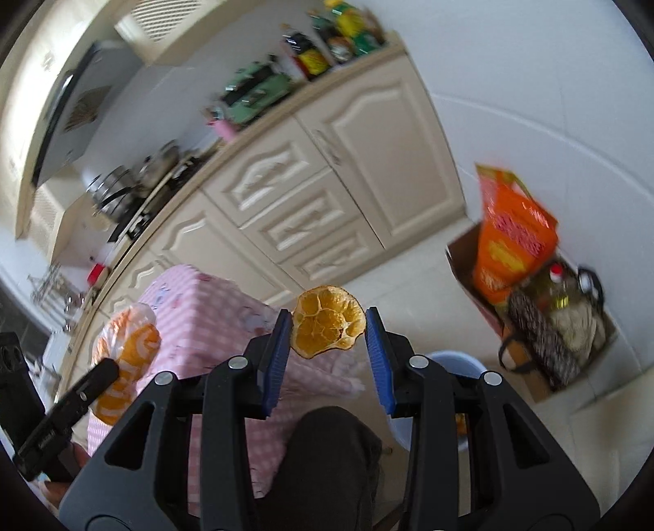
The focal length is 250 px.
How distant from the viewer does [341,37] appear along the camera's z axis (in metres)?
0.61

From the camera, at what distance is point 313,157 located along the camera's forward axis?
774mm

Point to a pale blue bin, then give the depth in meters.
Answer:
[454,364], 0.510 meters

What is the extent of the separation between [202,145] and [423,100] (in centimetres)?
111.0

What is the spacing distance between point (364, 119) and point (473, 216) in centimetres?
61.7

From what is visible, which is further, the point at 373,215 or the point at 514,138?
the point at 373,215

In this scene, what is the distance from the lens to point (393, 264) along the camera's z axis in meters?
1.11

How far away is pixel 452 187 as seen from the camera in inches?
35.74

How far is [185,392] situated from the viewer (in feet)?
0.21

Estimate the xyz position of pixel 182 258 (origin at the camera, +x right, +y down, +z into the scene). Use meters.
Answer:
(-0.621, 0.029, 0.941)

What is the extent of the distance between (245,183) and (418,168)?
2.003 ft

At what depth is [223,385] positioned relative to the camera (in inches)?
2.53

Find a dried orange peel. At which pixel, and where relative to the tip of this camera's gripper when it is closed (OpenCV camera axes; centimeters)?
(327,323), offset (-0.2, -0.1, -0.6)

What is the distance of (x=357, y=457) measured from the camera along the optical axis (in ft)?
0.93

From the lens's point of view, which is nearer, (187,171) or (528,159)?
(528,159)

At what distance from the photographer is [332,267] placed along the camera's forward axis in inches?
42.83

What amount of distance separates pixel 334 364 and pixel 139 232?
1.03m

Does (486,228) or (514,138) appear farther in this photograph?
(486,228)

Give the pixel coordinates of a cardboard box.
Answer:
[564, 327]

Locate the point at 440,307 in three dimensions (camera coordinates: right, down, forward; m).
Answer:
(0.409, 0.206, 0.849)

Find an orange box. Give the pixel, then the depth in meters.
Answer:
(511, 229), 0.529 meters
